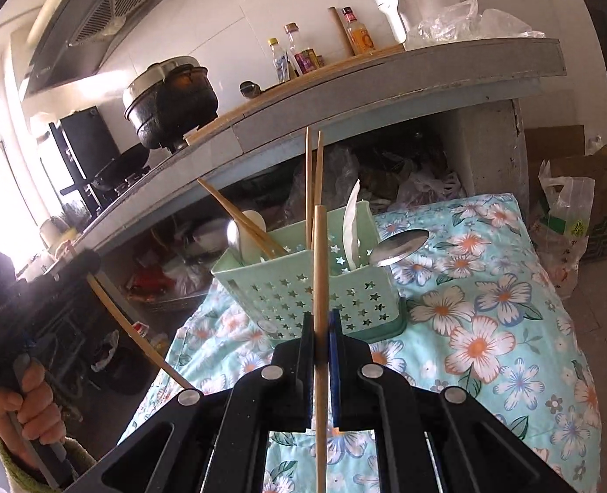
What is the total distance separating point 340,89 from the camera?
0.351 metres

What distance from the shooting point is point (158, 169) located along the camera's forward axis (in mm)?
505

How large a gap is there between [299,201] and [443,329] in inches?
20.03

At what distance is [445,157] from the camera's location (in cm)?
56.7

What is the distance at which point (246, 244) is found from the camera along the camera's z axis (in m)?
0.302

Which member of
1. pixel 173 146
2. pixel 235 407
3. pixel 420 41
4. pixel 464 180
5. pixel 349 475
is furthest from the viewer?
pixel 173 146

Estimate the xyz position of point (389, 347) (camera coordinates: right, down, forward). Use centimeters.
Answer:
(9.1, 10.7, 26.1)

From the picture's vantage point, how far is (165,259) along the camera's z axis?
1036mm

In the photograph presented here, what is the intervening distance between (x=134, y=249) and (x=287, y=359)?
1284 millimetres

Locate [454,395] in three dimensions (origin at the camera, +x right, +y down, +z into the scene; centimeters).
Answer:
(4.1, 4.1, 5.8)

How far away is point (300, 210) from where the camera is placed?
691mm

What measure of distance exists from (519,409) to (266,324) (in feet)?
0.933

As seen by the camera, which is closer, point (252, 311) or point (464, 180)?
point (252, 311)

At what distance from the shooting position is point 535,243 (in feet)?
1.588

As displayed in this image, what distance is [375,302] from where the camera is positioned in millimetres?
255

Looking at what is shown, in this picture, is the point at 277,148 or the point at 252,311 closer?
the point at 252,311

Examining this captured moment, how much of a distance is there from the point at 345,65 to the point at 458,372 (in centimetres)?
42.6

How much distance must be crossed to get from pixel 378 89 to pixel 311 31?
0.635m

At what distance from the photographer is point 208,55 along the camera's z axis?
0.824m

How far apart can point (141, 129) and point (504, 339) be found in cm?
87.7

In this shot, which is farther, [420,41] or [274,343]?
[420,41]

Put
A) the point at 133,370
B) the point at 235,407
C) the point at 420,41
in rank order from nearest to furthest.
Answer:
the point at 235,407, the point at 420,41, the point at 133,370

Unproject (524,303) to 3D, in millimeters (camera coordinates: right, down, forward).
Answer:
(226, 58, 203)
